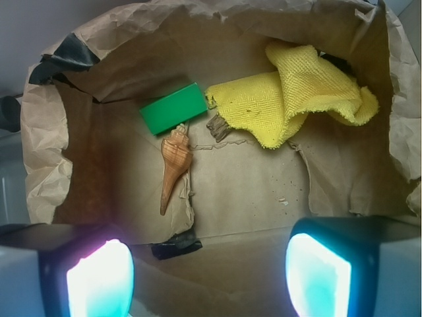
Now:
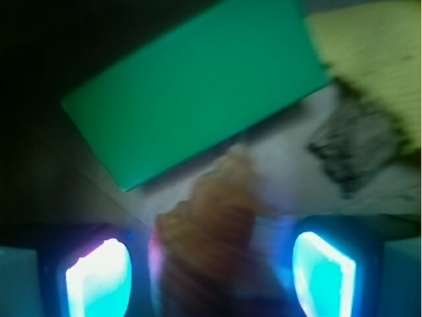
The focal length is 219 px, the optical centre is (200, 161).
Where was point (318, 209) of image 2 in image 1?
[208, 144]
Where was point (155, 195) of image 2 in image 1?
[160, 139]
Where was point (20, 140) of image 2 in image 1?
[112, 119]
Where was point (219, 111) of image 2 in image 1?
[179, 115]
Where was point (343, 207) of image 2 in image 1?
[215, 144]
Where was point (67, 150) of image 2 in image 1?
[131, 124]
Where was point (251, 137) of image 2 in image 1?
[190, 122]
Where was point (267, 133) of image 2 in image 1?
[195, 122]
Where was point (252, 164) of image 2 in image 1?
[190, 130]
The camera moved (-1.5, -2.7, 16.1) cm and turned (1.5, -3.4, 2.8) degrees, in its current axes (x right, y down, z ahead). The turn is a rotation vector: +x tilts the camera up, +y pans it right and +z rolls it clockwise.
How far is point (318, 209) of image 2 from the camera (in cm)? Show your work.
Match in image 1: (208, 144)
Lens distortion: small
With the camera's turn undone = (208, 144) rotated by (-1.5, 3.4, -2.8) degrees = (220, 149)
Shift in x = 220 - 318 = -98 px
Pixels from centre = 220 - 200 = 20 px
Depth = (focal length × move right - pixels from centre × move ahead) / shift = (219 × (-1.5) - 20 × 16.1) / (-98) = (-328.5 - 322) / (-98) = -650.5 / (-98) = 6.6 cm
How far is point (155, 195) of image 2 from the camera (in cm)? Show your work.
Match in image 1: (160, 139)
Lens distortion: small
With the camera's turn undone = (160, 139) rotated by (-1.5, 3.4, -2.8) degrees = (172, 147)
Shift in y = 147 - 195 = -48 px
Pixels from centre = 147 - 161 = -14 px
Depth = (focal length × move down - pixels from centre × move ahead) / shift = (219 × (-2.7) - (-14) × 16.1) / (-48) = (-591.3 - (-225.4)) / (-48) = -365.9 / (-48) = 7.6 cm
